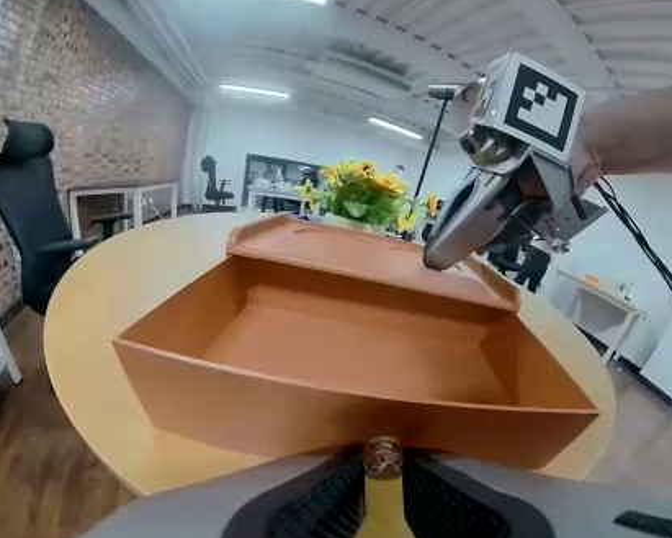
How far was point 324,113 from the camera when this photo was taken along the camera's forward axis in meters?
5.192

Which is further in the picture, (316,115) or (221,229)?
(316,115)

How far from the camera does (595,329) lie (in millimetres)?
2022

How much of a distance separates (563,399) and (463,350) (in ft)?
0.361

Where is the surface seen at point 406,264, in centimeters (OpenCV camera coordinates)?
(6.2, -0.6, 21.6)

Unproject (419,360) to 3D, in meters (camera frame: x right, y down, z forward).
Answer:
(0.068, 0.076, 0.187)

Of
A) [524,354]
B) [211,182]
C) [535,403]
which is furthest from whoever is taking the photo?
[211,182]

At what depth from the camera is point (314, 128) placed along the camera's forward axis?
5316 millimetres

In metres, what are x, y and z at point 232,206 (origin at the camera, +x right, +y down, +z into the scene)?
(-2.336, -1.434, 5.659)

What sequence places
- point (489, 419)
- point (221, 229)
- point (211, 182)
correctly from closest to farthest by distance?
1. point (489, 419)
2. point (221, 229)
3. point (211, 182)

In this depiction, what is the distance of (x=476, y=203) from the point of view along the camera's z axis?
174 mm

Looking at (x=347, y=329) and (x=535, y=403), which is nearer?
(x=535, y=403)

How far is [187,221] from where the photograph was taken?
0.595 m

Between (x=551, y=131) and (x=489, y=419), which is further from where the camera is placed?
(x=551, y=131)

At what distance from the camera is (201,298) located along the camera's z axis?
0.508ft

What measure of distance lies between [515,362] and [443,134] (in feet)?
21.163

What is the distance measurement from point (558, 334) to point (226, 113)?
6.380 meters

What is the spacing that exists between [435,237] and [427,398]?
0.462ft

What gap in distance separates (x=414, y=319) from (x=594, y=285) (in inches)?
110.49

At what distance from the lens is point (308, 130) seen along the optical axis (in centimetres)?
532.1

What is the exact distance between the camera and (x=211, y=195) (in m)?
4.766

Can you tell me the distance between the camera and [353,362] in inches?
6.98

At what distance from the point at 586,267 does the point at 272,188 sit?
3984mm
